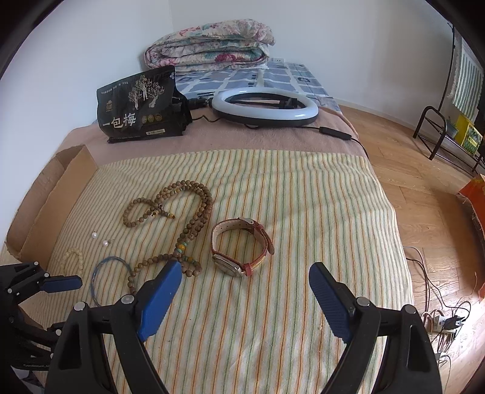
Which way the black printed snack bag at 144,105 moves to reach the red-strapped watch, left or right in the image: right.
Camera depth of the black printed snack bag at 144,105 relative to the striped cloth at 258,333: farther.
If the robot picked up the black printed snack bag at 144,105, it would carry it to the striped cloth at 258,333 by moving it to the right in the frame.
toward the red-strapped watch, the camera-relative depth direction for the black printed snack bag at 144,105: closer
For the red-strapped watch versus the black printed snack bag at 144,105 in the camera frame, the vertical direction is down.
